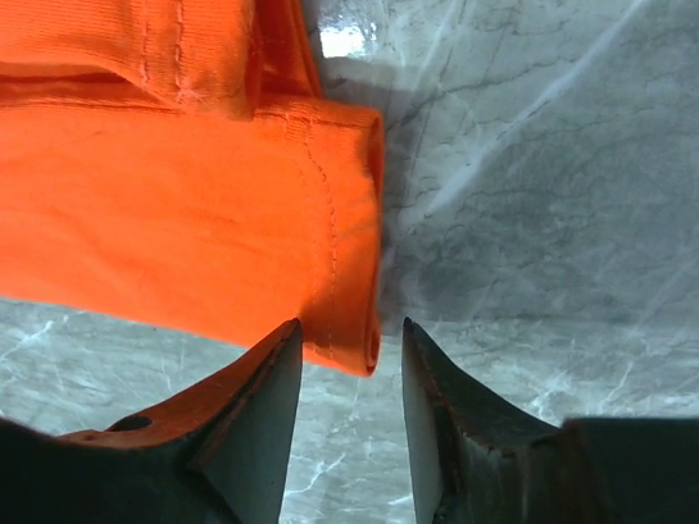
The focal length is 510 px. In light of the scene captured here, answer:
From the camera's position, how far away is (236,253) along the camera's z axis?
151 mm

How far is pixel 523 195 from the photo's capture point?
113 mm

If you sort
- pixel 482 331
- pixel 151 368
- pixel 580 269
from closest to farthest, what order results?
1. pixel 580 269
2. pixel 482 331
3. pixel 151 368

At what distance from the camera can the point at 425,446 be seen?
0.088 m

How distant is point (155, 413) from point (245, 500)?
22 millimetres

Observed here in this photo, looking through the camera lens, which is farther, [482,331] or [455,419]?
[482,331]

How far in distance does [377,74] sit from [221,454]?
3.04 inches

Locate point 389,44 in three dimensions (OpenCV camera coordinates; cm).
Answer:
(0.8, -4.3, 9.9)

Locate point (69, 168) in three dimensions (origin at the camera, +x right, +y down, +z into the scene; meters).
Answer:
(-0.080, -0.027, 0.146)

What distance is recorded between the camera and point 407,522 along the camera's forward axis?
11.46 inches

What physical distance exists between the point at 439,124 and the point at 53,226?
0.133 metres

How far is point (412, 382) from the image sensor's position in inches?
4.53

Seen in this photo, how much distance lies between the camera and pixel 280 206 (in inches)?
5.22

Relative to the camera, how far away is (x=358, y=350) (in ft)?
0.492

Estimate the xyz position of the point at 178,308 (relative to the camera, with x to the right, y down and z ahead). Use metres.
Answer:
(-0.059, 0.016, 0.176)

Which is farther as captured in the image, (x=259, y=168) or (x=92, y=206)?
(x=92, y=206)

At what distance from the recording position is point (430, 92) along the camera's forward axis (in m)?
0.103

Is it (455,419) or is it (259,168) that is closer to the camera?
(455,419)

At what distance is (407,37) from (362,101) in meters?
0.017

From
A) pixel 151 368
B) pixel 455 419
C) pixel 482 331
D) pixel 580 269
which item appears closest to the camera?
pixel 455 419

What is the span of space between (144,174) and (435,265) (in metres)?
0.084

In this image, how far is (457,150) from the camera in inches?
4.35

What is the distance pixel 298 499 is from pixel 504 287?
9.64 inches
